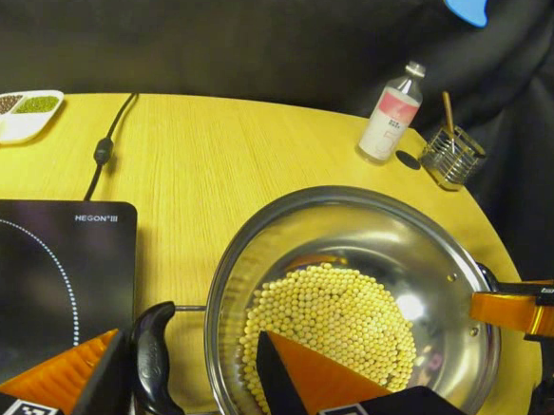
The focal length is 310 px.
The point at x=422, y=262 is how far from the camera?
26 centimeters

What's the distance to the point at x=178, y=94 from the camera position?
45 centimeters

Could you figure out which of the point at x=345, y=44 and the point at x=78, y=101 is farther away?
the point at x=345, y=44

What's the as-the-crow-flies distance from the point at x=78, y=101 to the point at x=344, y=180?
42 centimeters

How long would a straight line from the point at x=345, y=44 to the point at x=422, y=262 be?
40 centimeters

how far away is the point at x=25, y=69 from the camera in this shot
31 centimeters

